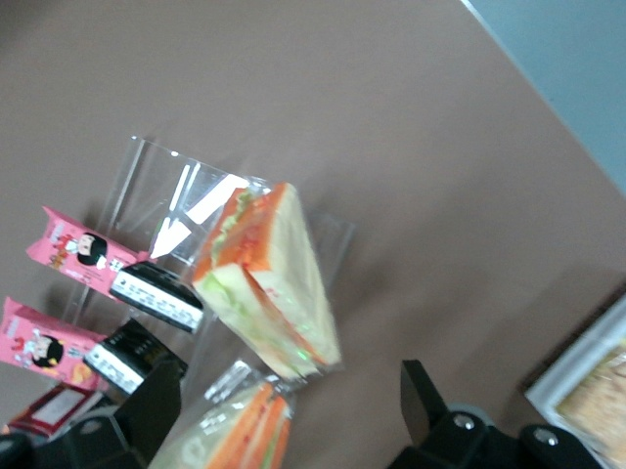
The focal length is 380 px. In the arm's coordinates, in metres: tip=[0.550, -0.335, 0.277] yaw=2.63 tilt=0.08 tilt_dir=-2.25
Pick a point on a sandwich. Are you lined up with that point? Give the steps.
Sandwich: pixel (278, 277)
Spot straight below the gripper: (299, 321)
Gap right in the picture: about -0.009 m
Gap up in the picture: about 0.032 m
Picture right, in the arm's axes = (cos(yaw), sin(yaw)) = (cos(2.63), sin(2.63)) = (-0.872, 0.490)
Picture up, in the arm's axes = (-sin(yaw), cos(yaw)) = (-0.490, -0.872)
Move = gap right * picture right + gap up * picture up = -0.009 * (-0.872, 0.490) + 0.032 * (-0.490, -0.872) = (-0.008, -0.032) m
New position = tip + move = (0.550, -0.335) + (-0.008, -0.032) = (0.542, -0.367) m
Distance to move = sqrt((-0.008)^2 + (-0.032)^2) = 0.033 m
Lined up (within 0.02 m)? 0.033 >= 0.02, so no
